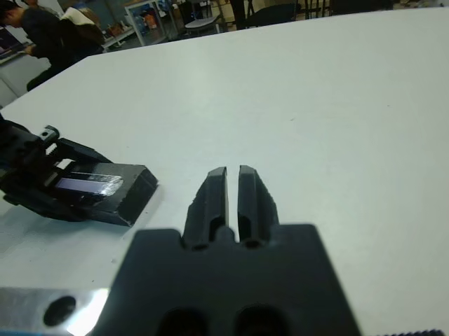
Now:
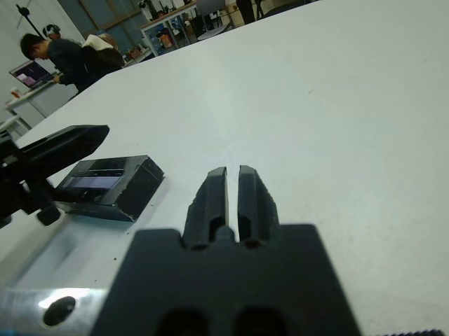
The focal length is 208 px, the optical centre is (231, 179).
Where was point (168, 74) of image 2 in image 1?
[157, 71]
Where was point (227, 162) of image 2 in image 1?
hidden
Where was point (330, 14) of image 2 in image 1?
[317, 37]
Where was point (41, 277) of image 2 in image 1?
[37, 274]
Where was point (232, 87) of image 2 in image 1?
[223, 100]
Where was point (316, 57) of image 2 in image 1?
[300, 82]
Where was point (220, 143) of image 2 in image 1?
[211, 157]
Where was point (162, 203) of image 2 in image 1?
[157, 211]
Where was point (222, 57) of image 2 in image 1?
[214, 63]
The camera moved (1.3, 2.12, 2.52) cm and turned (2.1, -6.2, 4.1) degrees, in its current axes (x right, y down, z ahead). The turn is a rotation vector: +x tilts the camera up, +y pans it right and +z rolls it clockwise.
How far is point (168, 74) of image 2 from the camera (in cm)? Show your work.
In image 1: (157, 71)
Lens distortion: small
With the camera's turn undone = (157, 71) rotated by (-2.1, 6.2, -4.1) degrees = (176, 88)
Parallax in y = 88 - 74 = 14 px
Pixels from centre = 88 - 179 = -91 px
Depth = (focal length * move down - pixels from centre * move ahead) / parallax = (208 * 2.12 - (-91) * 2.52) / 14 = (440.96 - (-229.32)) / 14 = 670.28 / 14 = 47.9 cm
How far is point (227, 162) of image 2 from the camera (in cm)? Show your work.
In image 1: hidden, so can't triangulate
Depth by eye ~ 18.5 cm
